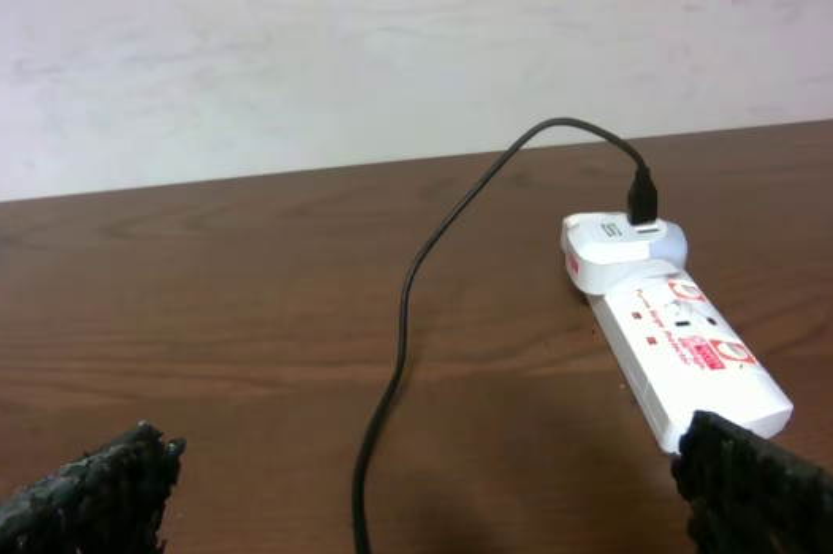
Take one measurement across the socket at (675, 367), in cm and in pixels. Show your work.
Physical size ≈ 6.6 cm
Endpoints: (633, 389), (737, 336)
Size in the image = √((737 - 633)² + (389 - 336)²) = 117 px
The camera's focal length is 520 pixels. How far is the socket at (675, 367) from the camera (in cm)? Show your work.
Distance from the camera = focal length × physical size / size in the image = 520 × 6.6 / 117 = 29.3 cm
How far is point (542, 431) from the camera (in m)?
0.276
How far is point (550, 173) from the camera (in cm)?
53.4
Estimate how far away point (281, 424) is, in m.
0.299
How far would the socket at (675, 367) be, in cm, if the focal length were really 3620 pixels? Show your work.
Distance from the camera = focal length × physical size / size in the image = 3620 × 6.6 / 117 = 204.2 cm
